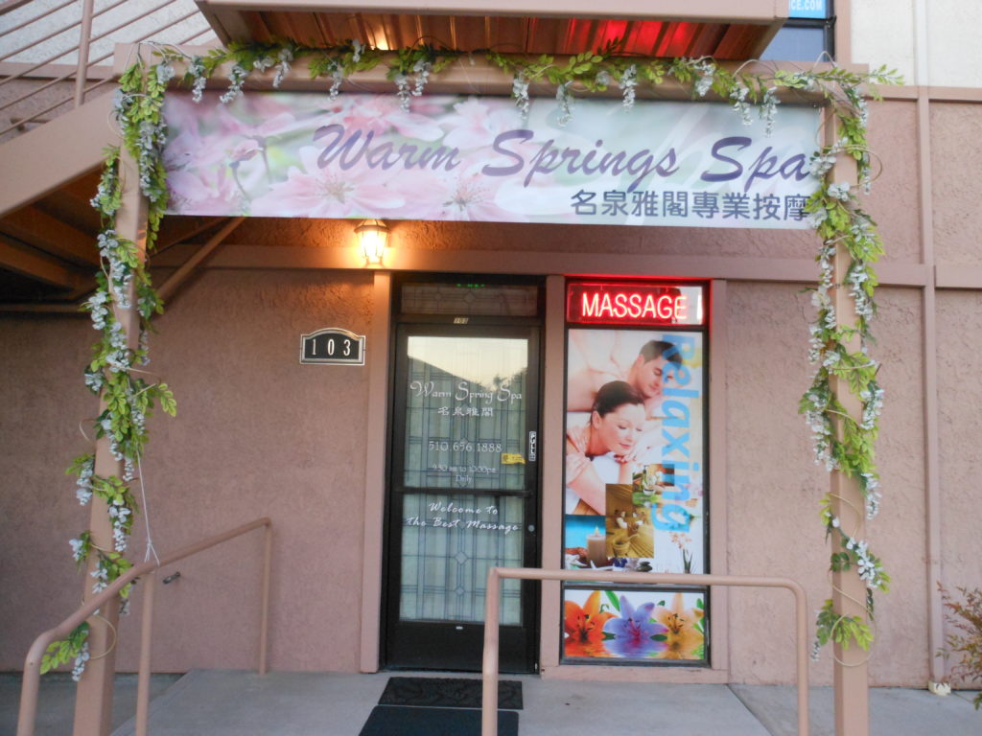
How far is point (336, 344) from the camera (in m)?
4.936
